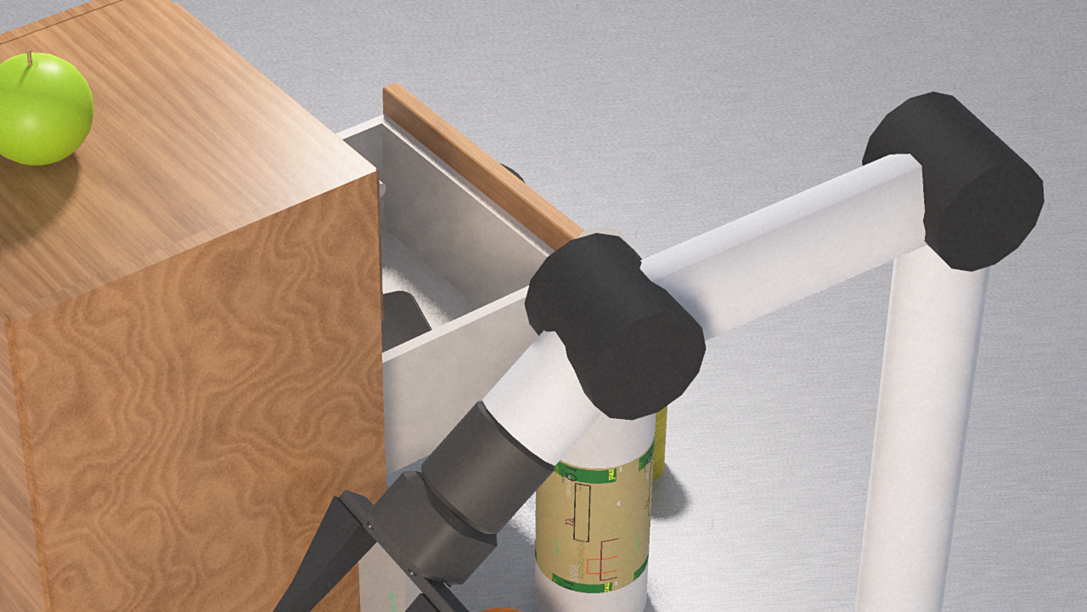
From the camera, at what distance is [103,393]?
1.520 meters

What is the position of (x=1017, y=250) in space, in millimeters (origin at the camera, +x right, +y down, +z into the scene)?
(375, -44, 2156)

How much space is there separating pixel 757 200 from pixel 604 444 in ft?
1.766

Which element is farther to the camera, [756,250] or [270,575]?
[270,575]

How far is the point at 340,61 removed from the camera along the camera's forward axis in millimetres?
2354

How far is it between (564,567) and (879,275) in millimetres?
466

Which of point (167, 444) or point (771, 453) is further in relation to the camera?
point (771, 453)

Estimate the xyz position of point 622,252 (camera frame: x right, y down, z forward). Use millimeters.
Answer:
(39, -26, 1333)

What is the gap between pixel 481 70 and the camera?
2.347m

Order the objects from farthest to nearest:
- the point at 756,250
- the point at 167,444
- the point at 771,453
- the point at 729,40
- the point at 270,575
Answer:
the point at 729,40, the point at 771,453, the point at 270,575, the point at 167,444, the point at 756,250

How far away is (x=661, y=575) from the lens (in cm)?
186.5

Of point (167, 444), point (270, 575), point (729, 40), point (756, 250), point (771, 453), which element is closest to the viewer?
point (756, 250)

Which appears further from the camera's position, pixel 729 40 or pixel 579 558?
pixel 729 40

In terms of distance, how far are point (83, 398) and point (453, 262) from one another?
1.369 feet

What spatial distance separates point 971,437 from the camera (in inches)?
77.97

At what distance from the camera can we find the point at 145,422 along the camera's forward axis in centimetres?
155.3

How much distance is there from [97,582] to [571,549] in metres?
0.330

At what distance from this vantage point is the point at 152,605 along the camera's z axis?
5.371 ft

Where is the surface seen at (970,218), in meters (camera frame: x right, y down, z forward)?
(0.210, -0.043, 1.343)

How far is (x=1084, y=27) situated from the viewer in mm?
2412

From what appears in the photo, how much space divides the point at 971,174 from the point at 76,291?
0.486m

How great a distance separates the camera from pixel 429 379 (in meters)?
1.715

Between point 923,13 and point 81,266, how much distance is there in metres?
1.132
